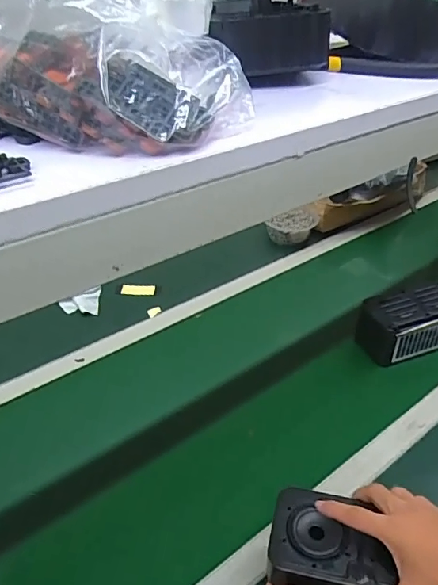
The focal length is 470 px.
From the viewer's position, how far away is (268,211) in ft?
0.992

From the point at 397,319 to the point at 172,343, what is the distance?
0.405 metres

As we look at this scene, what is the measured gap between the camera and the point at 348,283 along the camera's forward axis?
1231mm

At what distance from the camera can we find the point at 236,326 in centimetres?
95.4

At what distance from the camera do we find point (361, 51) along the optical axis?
0.410m

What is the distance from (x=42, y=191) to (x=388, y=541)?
41.4 centimetres

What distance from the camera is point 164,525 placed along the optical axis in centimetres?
65.0

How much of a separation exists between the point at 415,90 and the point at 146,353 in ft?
2.054

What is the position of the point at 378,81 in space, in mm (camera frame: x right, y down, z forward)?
(136, -179, 389)

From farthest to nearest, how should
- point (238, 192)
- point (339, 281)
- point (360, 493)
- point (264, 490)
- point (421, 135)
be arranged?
point (339, 281) → point (264, 490) → point (360, 493) → point (421, 135) → point (238, 192)

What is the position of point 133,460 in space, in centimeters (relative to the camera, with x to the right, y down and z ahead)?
(-12.2, 24.1, 67.4)

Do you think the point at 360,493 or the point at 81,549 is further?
the point at 81,549

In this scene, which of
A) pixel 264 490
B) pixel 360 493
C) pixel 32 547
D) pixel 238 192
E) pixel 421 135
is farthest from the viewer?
pixel 264 490

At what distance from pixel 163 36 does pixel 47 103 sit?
10.0 cm

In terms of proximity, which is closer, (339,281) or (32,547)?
(32,547)

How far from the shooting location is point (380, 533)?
1.413 ft

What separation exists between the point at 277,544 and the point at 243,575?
107mm

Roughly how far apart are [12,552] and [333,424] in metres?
0.481

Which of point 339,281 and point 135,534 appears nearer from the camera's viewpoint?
point 135,534

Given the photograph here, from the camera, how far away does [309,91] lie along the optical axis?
1.182 feet

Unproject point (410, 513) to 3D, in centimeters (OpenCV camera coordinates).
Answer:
(18.2, 20.9, 43.6)

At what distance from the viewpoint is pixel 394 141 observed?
35.0 centimetres

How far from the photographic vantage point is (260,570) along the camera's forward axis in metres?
0.543
